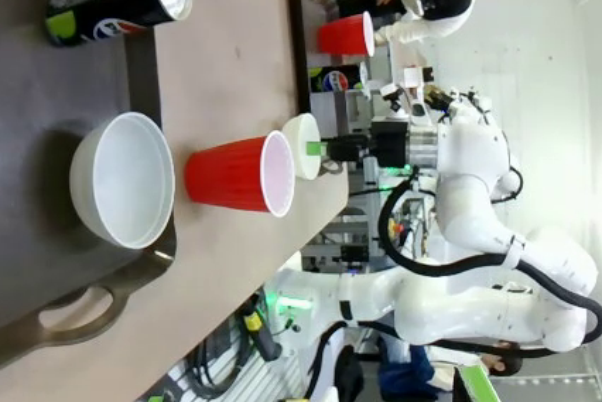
Query: Along whichever side is longest, how long is the red cup near [248, 173]?
Result: Roughly 13.5 cm.
Query: How wide do my fingers need to spread to hold the red cup near [248, 173]?
Result: Just about 7.8 cm.
Query: Let me know the depth of the white bowl near [122, 169].
Result: Approximately 47.0 cm.
Query: I need the actual distance from the tray near [0, 105] to the red cup near [248, 173], not the on-screen one.
Result: About 28.0 cm apart.
Query: Report the depth value at the tray near [0, 105].
Result: Depth: 35.1 cm.
